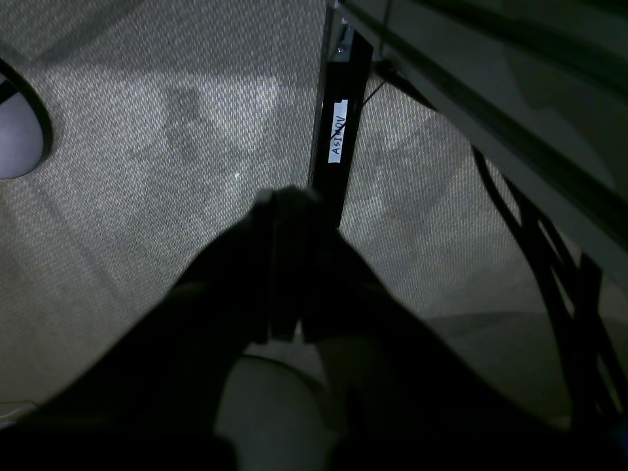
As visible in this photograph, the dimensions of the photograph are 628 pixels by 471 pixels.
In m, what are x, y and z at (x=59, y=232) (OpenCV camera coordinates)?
(-0.507, -0.006, 0.673)

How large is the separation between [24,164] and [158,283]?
34.3 cm

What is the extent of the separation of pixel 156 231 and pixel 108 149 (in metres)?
0.18

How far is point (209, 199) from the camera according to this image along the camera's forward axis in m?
0.66

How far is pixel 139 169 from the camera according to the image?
61.1 cm

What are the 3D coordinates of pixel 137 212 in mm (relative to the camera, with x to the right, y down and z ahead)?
(-341, -45, 665)

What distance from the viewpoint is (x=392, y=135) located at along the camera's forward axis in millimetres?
595

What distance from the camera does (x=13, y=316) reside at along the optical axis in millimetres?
803

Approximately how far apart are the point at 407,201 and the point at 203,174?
37.9 cm

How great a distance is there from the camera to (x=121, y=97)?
53.4 cm

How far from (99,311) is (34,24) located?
0.61 meters

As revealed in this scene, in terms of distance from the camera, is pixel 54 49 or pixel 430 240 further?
pixel 430 240

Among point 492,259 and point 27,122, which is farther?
point 492,259

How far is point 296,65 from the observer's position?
537 mm

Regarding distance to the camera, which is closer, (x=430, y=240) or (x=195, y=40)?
(x=195, y=40)

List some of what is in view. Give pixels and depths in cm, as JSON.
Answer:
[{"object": "labelled black bar", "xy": [338, 130], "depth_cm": 55.5}]

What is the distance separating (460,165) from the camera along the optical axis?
0.64 metres

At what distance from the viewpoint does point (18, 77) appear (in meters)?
0.49
